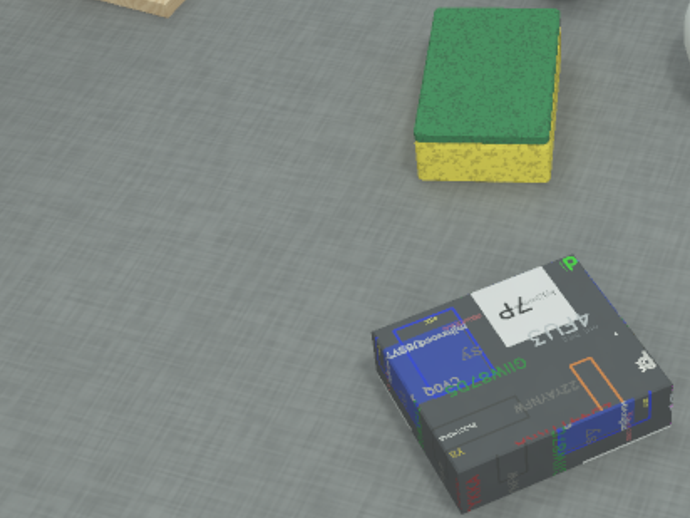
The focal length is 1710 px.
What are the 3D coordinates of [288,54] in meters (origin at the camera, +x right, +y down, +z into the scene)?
(-0.027, -0.097, 0.814)

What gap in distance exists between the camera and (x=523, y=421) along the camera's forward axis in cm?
60.9

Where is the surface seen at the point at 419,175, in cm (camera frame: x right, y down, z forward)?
(3.2, -3.6, 73.9)

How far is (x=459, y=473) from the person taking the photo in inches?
23.49

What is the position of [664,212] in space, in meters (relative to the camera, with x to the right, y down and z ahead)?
(0.134, -0.020, 0.713)

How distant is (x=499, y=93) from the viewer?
0.734 meters

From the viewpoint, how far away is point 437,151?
0.726 metres

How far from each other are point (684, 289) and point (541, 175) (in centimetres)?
8.5

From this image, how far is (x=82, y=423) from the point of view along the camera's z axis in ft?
2.180

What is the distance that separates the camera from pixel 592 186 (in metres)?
0.728

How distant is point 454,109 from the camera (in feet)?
2.392

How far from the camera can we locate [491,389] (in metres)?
0.621

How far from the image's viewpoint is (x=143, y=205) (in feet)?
2.459
